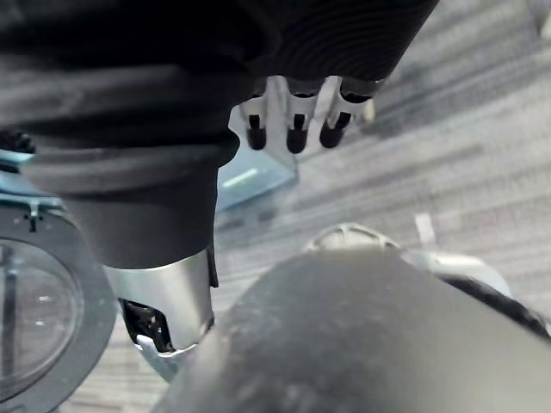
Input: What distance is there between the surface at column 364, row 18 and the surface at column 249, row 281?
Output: 70.1cm.
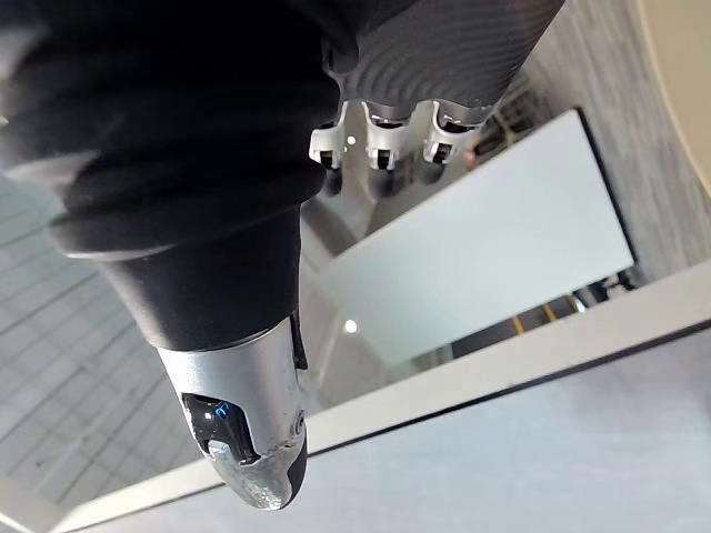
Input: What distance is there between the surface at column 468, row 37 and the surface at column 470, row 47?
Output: 0.3cm.
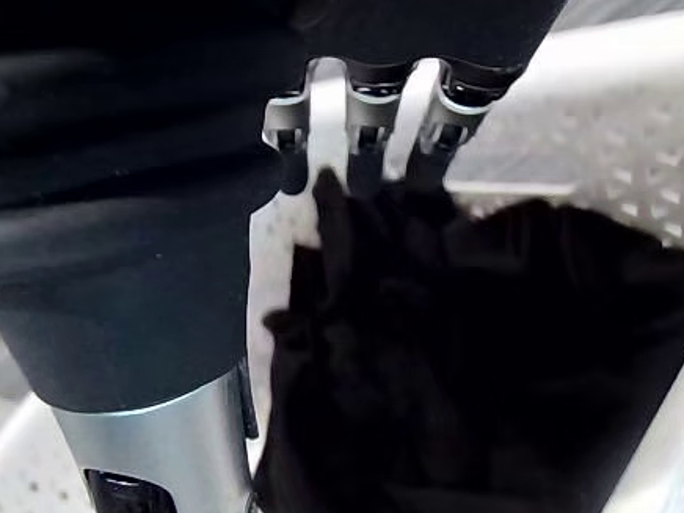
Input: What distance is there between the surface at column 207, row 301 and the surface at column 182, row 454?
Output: 2.9cm.
